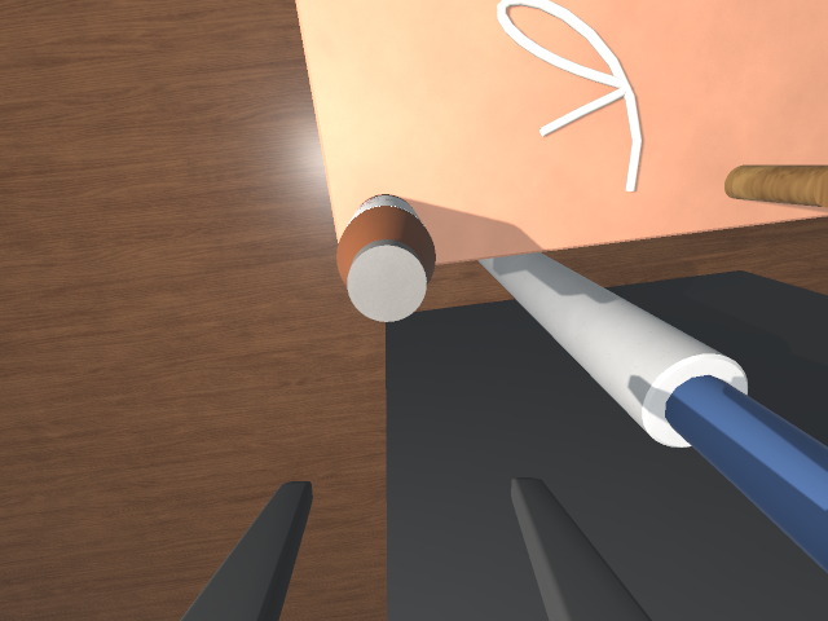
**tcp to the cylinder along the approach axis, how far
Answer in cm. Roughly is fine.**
19

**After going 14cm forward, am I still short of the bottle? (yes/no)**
no

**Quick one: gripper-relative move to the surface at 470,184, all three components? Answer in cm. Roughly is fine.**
right: 4 / up: 6 / forward: 22

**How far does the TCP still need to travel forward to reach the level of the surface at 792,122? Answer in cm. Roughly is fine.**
23

